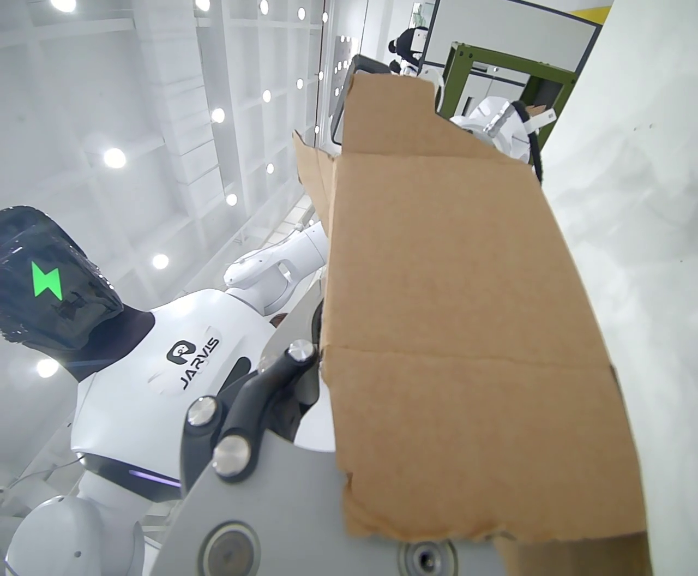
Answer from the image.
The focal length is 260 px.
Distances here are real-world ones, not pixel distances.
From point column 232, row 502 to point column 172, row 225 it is 5.49 meters.
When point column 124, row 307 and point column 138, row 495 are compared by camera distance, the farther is point column 124, row 307.
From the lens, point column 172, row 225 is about 4.59 meters away.
